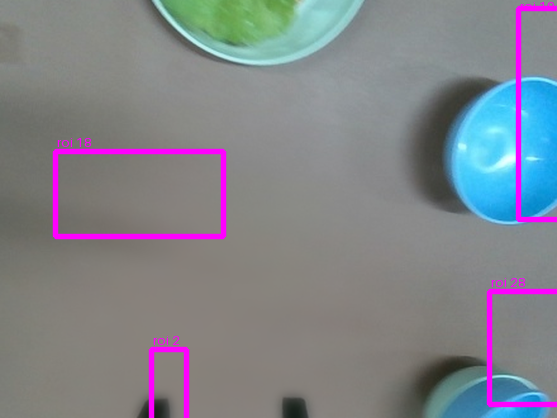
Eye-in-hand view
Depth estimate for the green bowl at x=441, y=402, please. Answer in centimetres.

52.7

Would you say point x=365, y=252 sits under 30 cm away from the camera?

no

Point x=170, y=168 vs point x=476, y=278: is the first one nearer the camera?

yes

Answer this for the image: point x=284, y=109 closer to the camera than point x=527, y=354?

yes

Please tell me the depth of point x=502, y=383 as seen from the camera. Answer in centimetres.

50.8

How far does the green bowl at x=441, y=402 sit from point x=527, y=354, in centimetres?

13.8

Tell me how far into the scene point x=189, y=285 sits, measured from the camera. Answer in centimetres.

48.3

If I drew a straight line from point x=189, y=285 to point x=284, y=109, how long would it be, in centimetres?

19.4

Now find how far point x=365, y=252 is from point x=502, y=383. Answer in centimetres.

19.8

